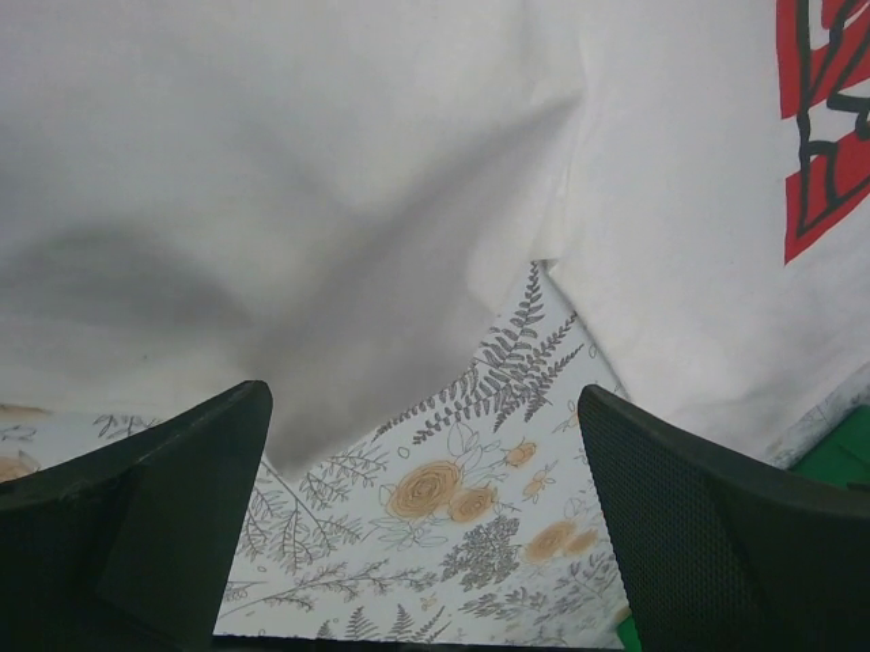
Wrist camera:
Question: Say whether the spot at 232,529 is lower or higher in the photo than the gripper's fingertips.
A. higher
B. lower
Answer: B.

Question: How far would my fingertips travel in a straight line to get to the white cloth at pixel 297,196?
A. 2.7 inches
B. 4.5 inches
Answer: A.

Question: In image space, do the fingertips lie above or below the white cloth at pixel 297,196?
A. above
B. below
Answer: B.

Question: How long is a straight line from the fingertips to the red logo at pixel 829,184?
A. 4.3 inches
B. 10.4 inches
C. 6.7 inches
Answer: B.

